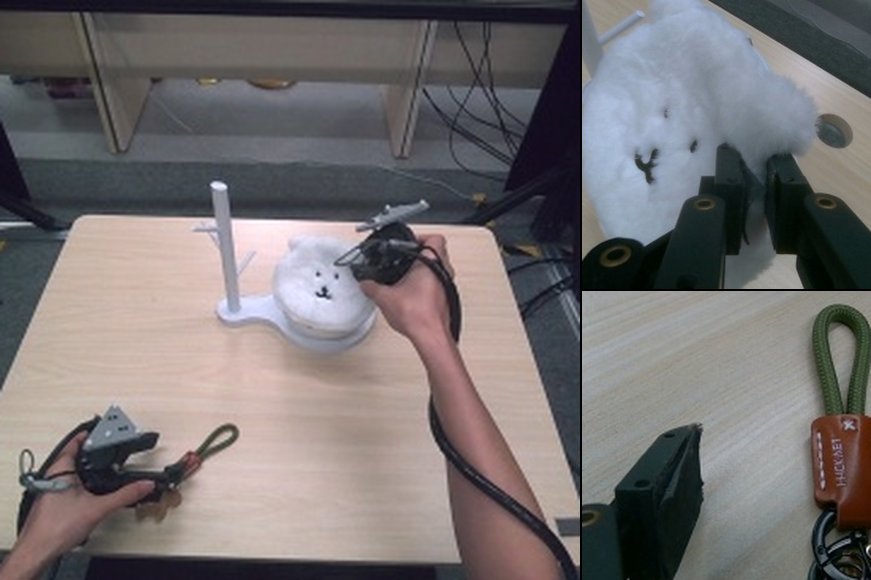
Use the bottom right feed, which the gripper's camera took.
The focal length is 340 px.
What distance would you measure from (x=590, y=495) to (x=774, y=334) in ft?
0.323

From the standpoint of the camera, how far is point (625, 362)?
14.2cm

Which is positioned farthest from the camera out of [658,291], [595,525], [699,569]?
[658,291]

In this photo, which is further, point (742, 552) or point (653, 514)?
point (742, 552)

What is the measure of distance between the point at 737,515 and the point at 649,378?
6.4 cm

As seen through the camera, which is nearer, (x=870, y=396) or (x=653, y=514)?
(x=653, y=514)

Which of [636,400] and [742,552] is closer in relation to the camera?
[742,552]

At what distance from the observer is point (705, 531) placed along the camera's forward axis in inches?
4.33

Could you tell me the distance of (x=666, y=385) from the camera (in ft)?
0.450

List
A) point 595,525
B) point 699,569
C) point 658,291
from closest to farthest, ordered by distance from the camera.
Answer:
point 595,525, point 699,569, point 658,291

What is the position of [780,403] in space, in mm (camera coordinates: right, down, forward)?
(21, -13, 134)

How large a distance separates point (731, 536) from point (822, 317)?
0.339 feet

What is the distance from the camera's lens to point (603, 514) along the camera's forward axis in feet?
0.218

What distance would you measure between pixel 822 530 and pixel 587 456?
0.081 meters

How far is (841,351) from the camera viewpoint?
0.149 meters

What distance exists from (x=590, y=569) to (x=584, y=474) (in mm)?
70

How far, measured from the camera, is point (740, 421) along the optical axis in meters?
0.130

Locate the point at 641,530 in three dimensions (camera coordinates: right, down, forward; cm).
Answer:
(-1.6, 1.8, 6.7)

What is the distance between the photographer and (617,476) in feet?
0.389

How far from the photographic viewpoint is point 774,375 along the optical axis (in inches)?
5.56

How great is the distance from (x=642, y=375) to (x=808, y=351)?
0.233 ft

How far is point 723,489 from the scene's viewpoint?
0.117 m

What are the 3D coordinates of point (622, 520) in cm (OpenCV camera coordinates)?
(-1.9, 1.6, 6.8)
